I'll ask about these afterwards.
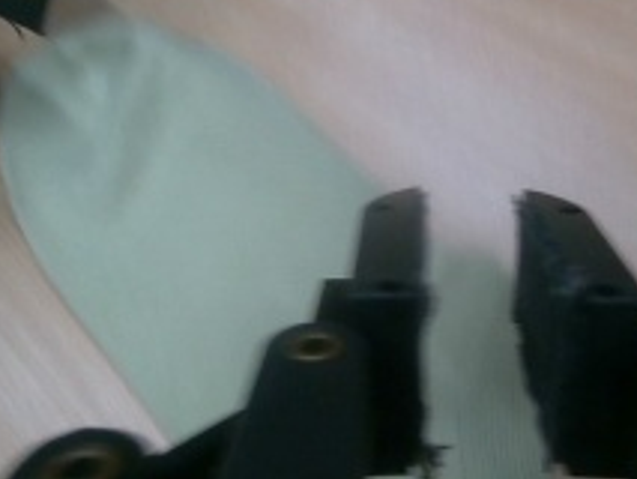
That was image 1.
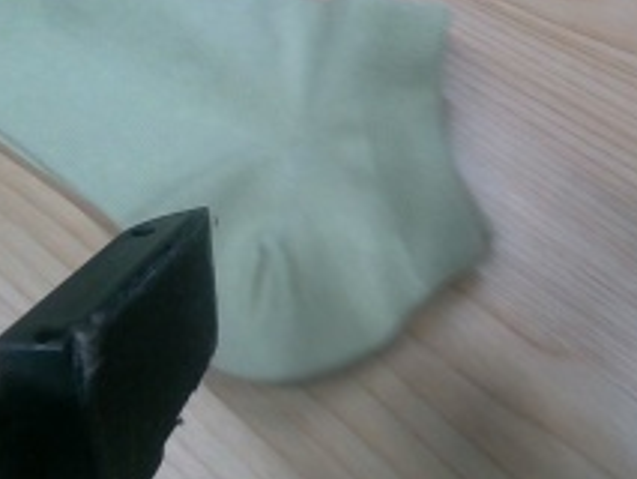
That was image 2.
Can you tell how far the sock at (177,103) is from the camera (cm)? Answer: 18.0 centimeters
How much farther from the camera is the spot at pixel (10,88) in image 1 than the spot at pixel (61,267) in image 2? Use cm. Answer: 3.7 centimeters
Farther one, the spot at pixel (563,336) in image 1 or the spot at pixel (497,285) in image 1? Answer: The spot at pixel (497,285) in image 1
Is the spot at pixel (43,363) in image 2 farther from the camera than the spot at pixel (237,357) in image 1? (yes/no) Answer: No
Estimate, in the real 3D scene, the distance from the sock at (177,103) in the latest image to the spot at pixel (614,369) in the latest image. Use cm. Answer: 12.9 centimeters
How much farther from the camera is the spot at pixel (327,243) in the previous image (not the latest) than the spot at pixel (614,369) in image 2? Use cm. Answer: 2.4 centimeters
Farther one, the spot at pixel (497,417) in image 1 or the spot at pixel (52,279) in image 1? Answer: The spot at pixel (52,279) in image 1
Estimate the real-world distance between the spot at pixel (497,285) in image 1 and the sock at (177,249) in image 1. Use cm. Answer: 8.1 centimeters
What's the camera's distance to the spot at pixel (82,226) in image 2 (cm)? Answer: 17.1 centimeters
